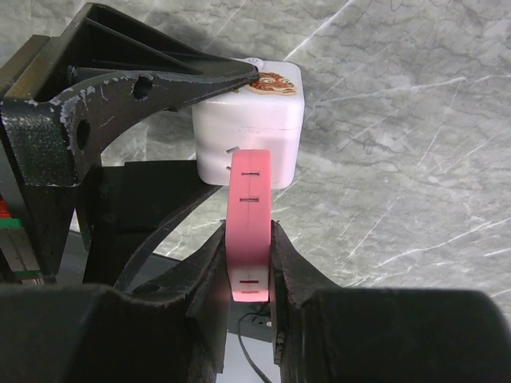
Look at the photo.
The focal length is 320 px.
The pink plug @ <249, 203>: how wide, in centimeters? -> ~1.7 cm
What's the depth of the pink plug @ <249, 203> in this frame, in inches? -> ~5.1 in
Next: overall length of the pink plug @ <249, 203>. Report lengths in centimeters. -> ~6.8 cm
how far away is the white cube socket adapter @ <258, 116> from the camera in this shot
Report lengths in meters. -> ~0.155 m
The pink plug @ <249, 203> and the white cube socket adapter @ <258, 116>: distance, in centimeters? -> ~4.9 cm
